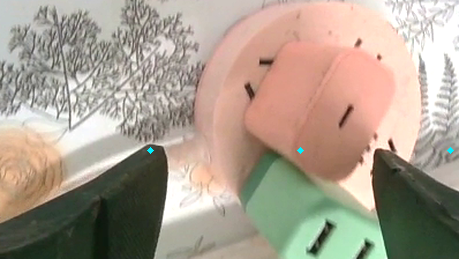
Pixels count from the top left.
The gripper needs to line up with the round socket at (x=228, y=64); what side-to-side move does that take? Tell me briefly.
Roughly 1.5 cm left for the round socket at (x=228, y=64).
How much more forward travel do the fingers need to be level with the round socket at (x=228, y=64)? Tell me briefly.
The round socket at (x=228, y=64): 4.1 cm.
